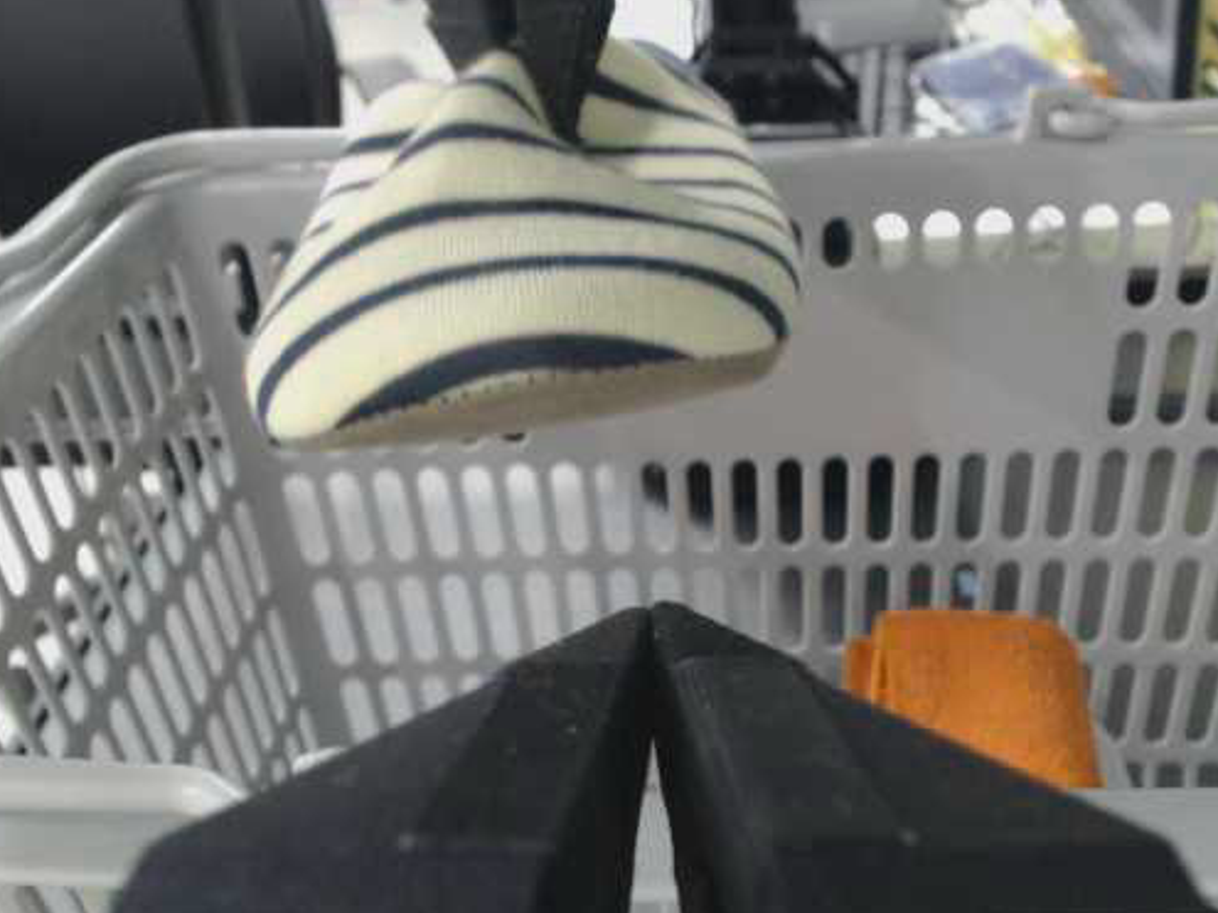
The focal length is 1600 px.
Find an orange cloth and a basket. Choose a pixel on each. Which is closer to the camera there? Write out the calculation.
Orange cloth: at (997, 707), depth ≈ 41.7 cm
Basket: at (259, 601), depth ≈ 46.9 cm
Comparison: 41.7 < 46.9
Closer to the camera: orange cloth
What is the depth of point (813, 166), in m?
0.39
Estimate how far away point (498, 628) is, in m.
0.51
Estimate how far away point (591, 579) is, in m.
0.47
